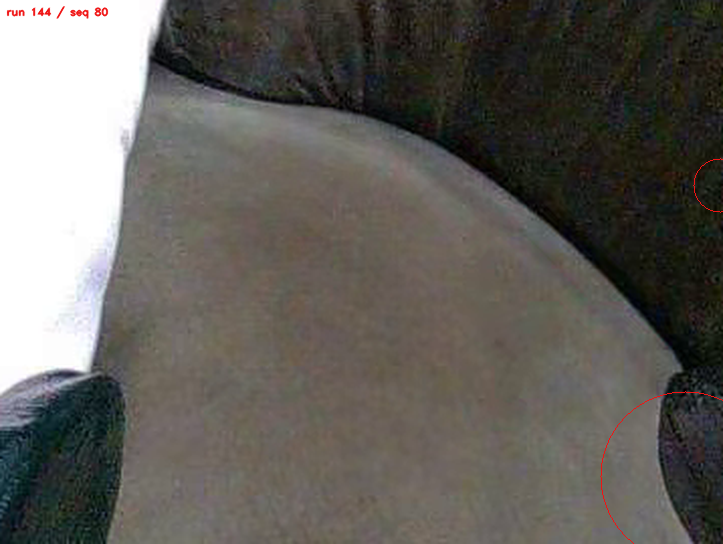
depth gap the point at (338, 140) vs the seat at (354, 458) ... 260 millimeters
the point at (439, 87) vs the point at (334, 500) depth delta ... 322 millimeters
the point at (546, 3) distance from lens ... 690 millimeters
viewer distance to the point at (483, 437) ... 504 millimeters
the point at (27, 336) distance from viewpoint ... 193 millimeters
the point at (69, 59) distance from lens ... 240 millimeters
